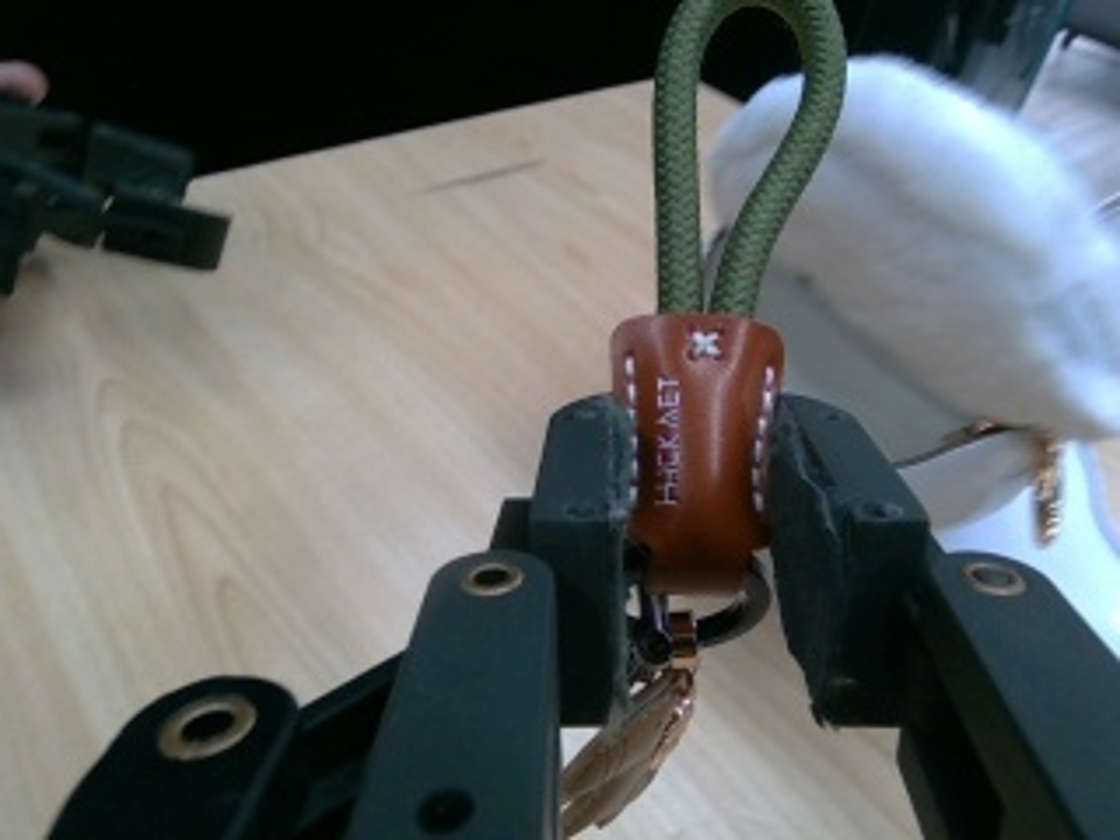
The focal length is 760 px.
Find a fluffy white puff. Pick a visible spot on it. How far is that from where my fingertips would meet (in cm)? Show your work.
Where the fingertips would meet: pixel (695, 463), depth ≈ 11.2 cm
Fluffy white puff: pixel (950, 239), depth ≈ 16.2 cm
Forward = object depth − fingertip depth = 16.2 − 11.2 = 5.0 cm
Right of the fingertips ≈ 5.9 cm
Down from the fingertips ≈ -4.5 cm
Total distance = √(forward² + right² + down²) = √(5.0² + 5.9² + (-4.5)²) = 8.9 cm
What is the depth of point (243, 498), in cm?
27.1
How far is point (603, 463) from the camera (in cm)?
8.4
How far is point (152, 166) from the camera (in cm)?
34.1
